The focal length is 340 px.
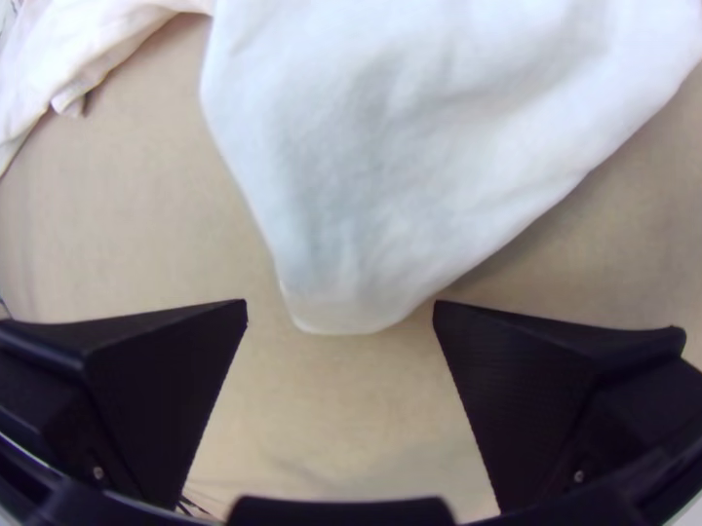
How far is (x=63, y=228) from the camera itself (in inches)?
6.63

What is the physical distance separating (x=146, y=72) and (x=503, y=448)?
198mm

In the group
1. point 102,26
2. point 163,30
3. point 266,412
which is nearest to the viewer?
point 102,26

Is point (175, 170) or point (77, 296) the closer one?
point (175, 170)

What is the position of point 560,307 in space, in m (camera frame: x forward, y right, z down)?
(0.114, 0.083, 0.020)

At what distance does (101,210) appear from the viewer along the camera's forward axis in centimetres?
15.2

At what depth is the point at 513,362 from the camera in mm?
69

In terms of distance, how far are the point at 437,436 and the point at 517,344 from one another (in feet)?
0.359

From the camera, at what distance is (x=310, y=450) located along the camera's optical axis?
17.5 centimetres

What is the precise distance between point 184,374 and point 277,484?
0.618 feet

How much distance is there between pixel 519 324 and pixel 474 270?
51 millimetres

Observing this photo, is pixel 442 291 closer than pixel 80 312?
Yes

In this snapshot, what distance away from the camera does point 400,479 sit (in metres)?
0.170

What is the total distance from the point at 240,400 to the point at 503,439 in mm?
146

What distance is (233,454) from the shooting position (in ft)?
0.652

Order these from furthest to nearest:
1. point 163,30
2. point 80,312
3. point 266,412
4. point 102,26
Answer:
point 80,312 > point 266,412 > point 163,30 > point 102,26

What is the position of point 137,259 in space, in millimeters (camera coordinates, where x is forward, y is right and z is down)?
(155, -115, 1)

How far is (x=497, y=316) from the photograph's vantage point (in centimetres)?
7.9

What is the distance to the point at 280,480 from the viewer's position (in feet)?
0.650

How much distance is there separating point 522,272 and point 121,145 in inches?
7.57

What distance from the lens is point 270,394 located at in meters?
0.164

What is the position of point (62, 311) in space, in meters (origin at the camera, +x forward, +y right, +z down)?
(0.204, -0.243, 0.051)

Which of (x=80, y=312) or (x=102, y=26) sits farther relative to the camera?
(x=80, y=312)
